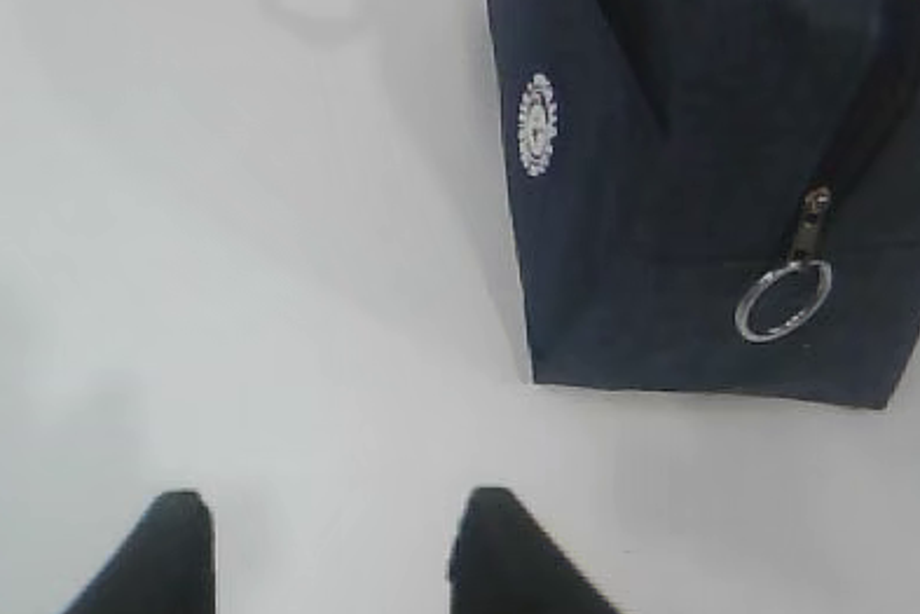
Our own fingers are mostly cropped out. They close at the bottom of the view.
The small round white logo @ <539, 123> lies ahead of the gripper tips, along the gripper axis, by 28.4 centimetres.
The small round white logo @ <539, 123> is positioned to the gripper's right.
